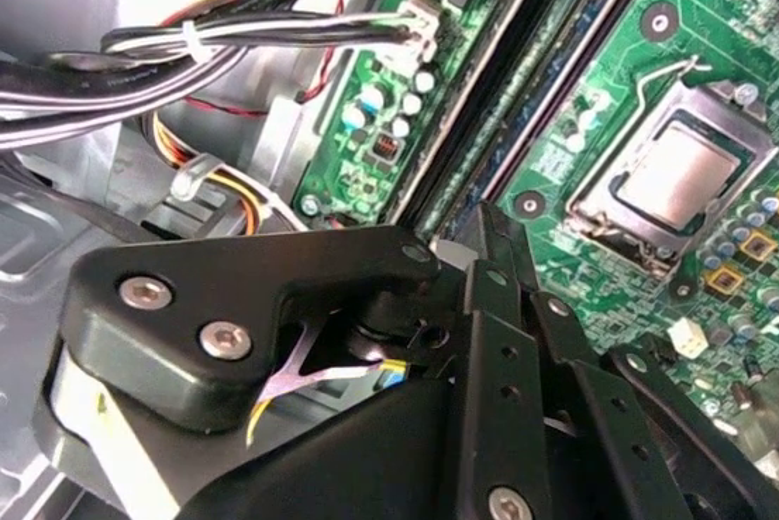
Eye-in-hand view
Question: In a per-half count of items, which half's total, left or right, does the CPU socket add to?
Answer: right

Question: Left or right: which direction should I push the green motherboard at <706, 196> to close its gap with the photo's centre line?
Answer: left

